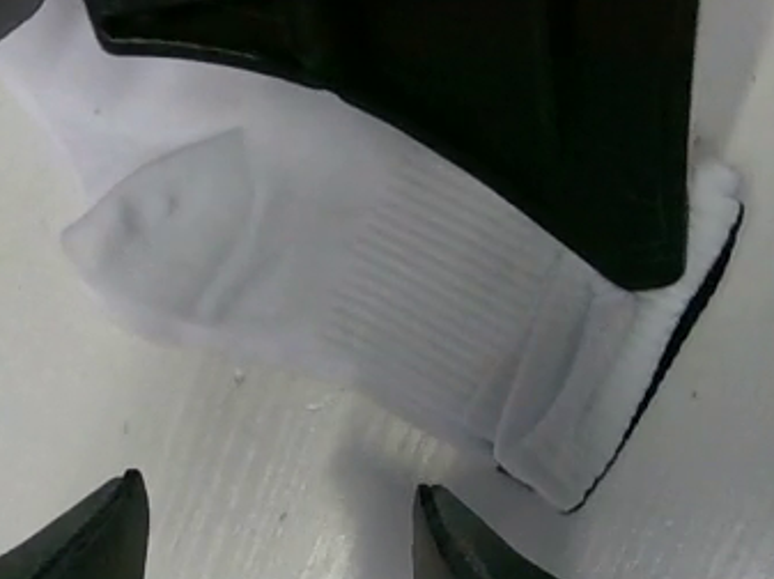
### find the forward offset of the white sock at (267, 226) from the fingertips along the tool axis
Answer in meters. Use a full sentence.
Along the tool axis, the white sock at (267, 226) sits beyond the tool tip by 0.09 m.

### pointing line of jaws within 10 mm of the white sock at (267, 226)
no

